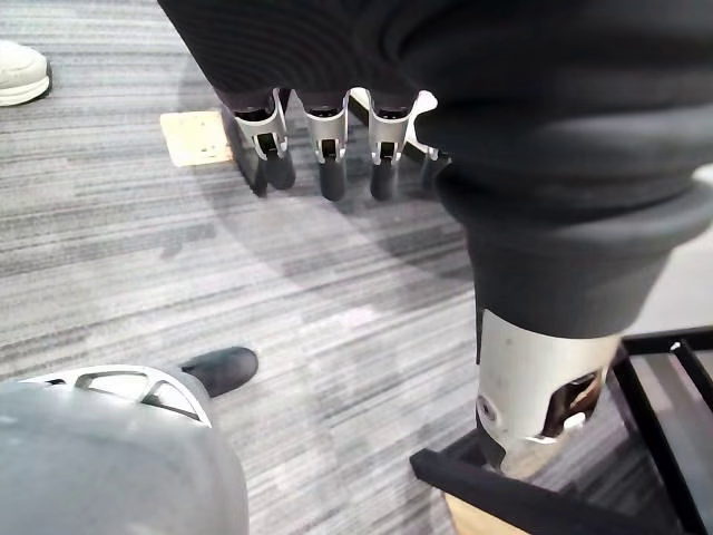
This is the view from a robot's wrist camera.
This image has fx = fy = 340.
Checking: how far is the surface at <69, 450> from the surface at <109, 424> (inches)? The distance is about 0.7 inches.
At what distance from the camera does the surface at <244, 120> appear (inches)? Its depth is about 5.4 inches.
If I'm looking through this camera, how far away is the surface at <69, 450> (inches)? Approximately 4.3 inches.
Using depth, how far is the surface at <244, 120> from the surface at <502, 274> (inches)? About 4.8 inches apart.
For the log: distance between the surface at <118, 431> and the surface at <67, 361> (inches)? Approximately 14.9 inches.
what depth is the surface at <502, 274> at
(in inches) Estimated at 2.5 inches.
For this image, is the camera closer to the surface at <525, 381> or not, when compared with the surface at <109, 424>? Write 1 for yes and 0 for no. 1
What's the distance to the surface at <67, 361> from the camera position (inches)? 15.7 inches.
